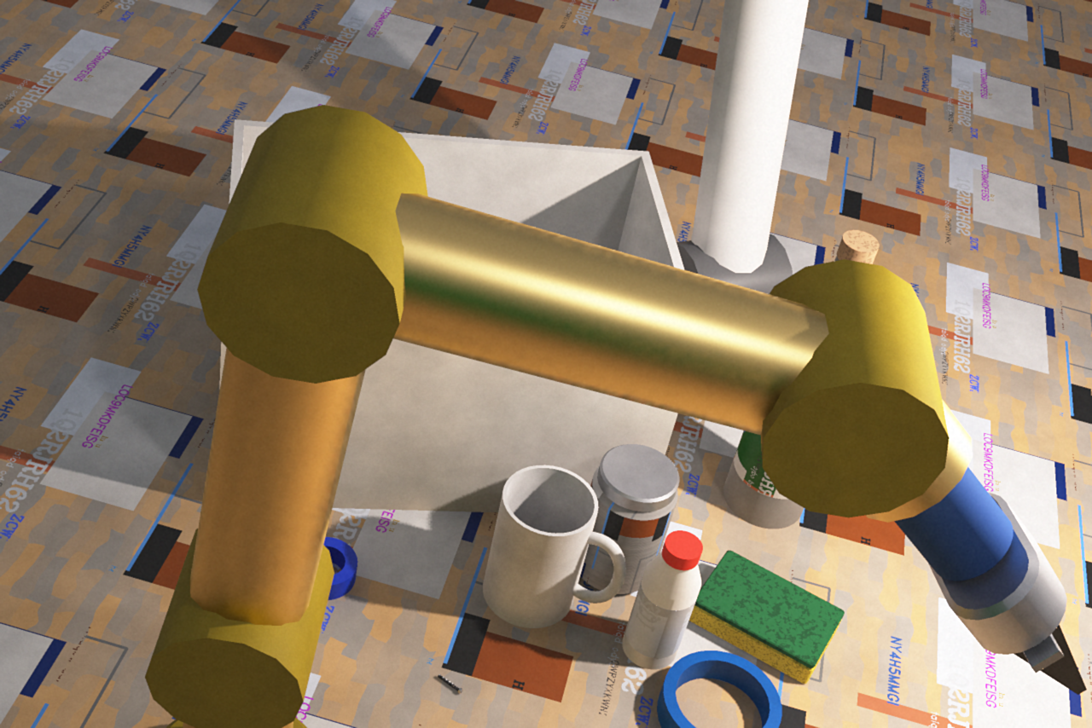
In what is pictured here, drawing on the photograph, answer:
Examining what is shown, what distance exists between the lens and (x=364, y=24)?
1.931 meters

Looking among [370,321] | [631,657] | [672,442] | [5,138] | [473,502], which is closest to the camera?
[370,321]

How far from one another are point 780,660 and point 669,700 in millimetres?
117

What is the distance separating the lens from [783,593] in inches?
49.98

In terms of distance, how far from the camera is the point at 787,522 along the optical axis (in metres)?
1.364

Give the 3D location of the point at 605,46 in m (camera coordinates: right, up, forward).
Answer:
(0.079, 0.424, 1.994)

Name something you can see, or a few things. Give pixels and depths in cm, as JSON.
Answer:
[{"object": "mug", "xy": [544, 561], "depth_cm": 117.6}, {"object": "bottle", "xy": [664, 602], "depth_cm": 116.6}]

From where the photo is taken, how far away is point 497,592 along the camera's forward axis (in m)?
1.221

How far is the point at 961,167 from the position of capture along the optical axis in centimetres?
191.2

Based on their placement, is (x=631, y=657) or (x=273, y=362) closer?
(x=273, y=362)

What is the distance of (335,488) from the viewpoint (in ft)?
2.796

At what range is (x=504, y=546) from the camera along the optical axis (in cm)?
118.8

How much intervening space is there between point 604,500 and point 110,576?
0.401 m

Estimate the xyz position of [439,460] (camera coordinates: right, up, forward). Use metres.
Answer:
(-0.090, -0.082, 1.270)

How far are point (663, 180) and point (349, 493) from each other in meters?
0.665

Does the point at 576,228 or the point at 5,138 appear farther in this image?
the point at 5,138

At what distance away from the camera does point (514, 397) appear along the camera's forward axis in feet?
4.039

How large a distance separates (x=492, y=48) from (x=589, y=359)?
4.142 feet
